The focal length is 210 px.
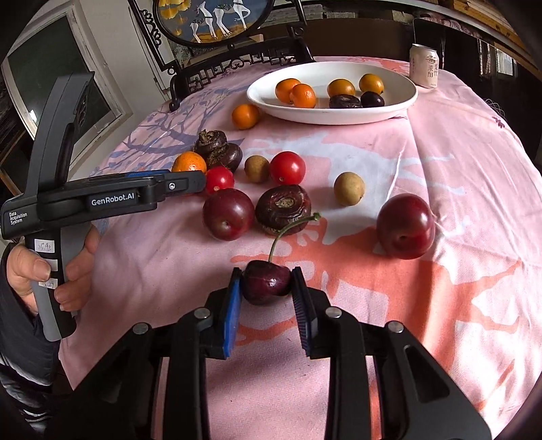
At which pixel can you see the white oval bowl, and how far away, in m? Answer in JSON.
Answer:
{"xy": [390, 108], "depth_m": 0.164}

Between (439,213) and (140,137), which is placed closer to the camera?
(439,213)

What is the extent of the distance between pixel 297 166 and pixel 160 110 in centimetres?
55.8

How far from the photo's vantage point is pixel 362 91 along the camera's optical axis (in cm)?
23.0

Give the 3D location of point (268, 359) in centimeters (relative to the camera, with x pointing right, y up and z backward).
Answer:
(0.0, -8.0, -10.1)

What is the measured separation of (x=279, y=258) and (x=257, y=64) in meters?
0.627

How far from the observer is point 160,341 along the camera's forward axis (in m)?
0.064

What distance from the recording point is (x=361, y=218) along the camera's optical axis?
14.2 cm

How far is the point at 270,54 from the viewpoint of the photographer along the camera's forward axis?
1.351 ft

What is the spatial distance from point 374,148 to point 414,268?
0.127m

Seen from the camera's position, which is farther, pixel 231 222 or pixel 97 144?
pixel 97 144

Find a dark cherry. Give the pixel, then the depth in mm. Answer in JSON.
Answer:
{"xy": [266, 281], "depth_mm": 104}

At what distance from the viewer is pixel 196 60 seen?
1083 millimetres

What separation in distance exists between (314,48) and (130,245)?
4.072ft

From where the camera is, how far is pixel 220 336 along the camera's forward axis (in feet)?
0.221

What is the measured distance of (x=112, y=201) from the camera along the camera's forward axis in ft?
0.308

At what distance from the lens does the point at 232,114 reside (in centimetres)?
24.4

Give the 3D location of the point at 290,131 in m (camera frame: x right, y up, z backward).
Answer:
(0.026, 0.106, -0.228)

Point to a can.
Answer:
(423, 66)

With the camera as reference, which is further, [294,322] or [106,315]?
[106,315]
